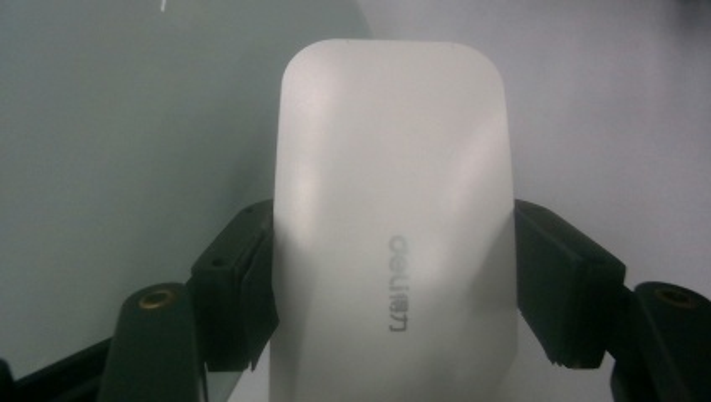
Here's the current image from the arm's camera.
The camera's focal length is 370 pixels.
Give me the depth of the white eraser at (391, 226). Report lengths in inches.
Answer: 3.3 inches from the camera.
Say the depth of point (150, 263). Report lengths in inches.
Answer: 4.9 inches, roughly.
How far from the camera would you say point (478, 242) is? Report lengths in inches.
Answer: The camera is 3.4 inches from point (478, 242).
